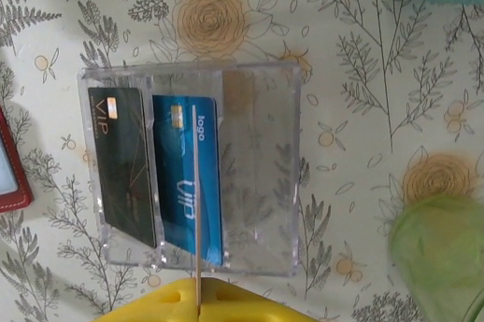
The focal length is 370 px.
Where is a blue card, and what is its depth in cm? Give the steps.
Position in the image: (183, 175)
Endpoints: (183, 97), (191, 253)
Size in the image = √((191 − 183)² + (253 − 97)²) = 156 px
Real size ≈ 8.4 cm
Depth = focal length × real size / size in the image = 370 × 8.4 / 156 = 19.9 cm
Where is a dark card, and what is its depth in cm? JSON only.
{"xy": [124, 166], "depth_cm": 19.8}
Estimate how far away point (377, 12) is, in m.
0.204
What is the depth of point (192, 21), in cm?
21.0
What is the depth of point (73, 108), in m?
0.225
